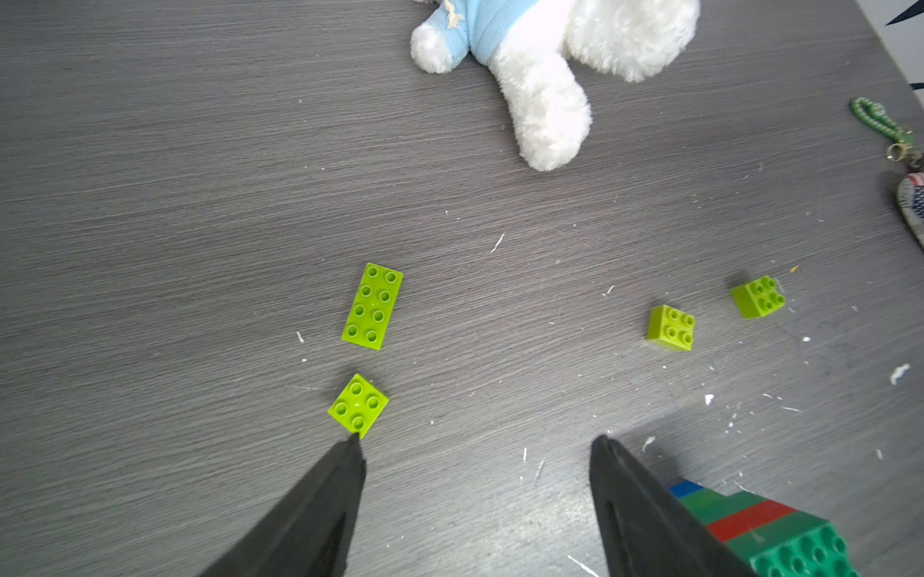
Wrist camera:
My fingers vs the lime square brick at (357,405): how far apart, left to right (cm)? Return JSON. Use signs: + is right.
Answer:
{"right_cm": -8.3}
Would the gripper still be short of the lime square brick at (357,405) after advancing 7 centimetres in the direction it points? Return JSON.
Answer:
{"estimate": true}
